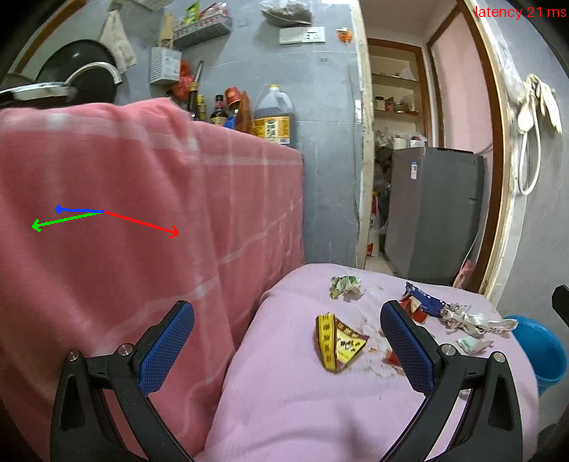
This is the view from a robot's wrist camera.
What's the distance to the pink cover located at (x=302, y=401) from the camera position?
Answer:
15.6 cm
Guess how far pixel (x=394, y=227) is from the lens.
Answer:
135.0 cm
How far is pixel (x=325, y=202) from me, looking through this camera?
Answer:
74.1 cm
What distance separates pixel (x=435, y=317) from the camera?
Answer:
27.9 cm
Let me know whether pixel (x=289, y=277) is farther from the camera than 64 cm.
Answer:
no
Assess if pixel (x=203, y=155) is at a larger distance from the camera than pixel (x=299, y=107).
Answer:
no
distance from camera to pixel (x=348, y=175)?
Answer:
69.9 cm
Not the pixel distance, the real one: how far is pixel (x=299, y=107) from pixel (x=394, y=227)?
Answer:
104.9 cm
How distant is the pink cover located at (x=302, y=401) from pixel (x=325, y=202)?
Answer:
65.9 cm
